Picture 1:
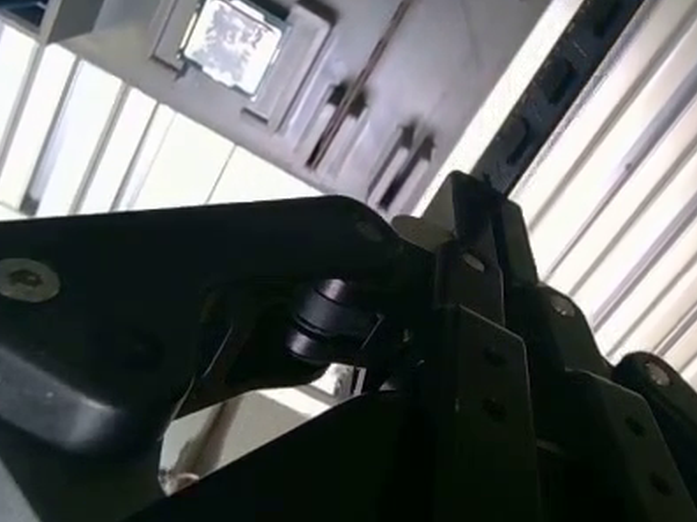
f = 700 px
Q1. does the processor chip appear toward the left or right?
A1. Left.

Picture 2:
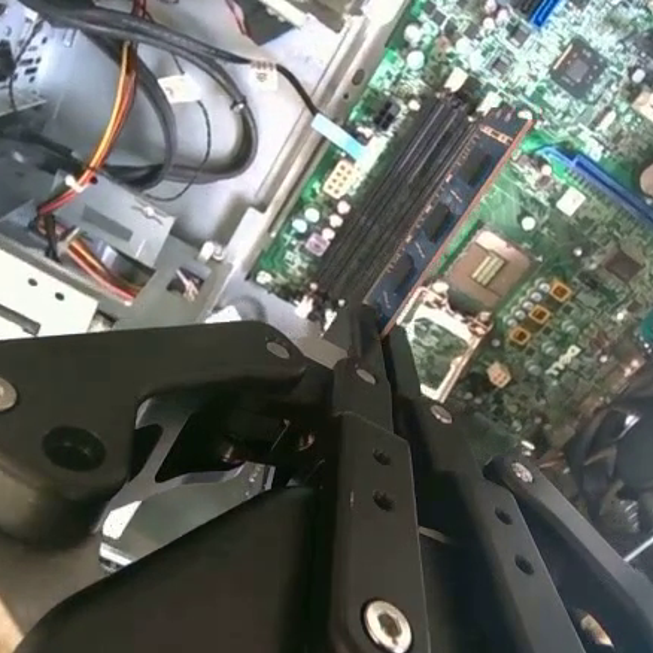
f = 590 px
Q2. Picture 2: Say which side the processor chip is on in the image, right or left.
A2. Right.

